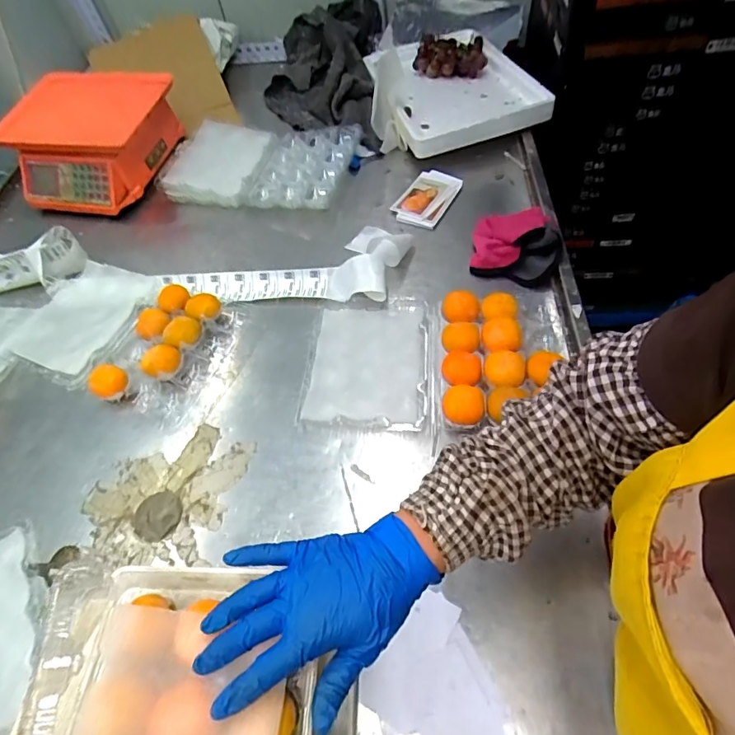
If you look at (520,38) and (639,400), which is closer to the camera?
(639,400)

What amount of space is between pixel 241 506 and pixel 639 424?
1.447 feet

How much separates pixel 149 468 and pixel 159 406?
89 millimetres

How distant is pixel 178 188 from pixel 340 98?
349mm

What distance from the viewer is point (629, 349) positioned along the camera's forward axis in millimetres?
323

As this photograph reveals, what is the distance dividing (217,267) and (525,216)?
1.647 ft

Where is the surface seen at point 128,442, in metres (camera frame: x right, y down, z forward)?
(-0.316, 0.100, 0.631)

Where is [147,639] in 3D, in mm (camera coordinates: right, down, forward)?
(-164, 202, 353)

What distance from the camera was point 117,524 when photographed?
574mm

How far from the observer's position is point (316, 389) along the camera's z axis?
2.108 ft

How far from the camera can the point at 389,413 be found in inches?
23.97

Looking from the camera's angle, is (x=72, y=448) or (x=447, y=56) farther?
(x=447, y=56)

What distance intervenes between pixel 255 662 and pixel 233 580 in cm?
10.3

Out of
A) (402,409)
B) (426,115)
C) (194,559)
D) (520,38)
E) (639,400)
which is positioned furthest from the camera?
(520,38)

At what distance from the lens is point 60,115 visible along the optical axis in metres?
0.972

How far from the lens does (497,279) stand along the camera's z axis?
73.5cm

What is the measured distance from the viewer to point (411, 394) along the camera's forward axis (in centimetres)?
62.8

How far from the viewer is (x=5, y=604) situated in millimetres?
534

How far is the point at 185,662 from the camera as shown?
344 mm

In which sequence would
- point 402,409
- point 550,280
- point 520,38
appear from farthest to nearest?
point 520,38 → point 550,280 → point 402,409

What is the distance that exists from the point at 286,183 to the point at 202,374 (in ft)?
1.261

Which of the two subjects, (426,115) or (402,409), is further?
(426,115)

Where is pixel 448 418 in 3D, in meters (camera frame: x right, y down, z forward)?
(0.100, 0.064, 0.586)
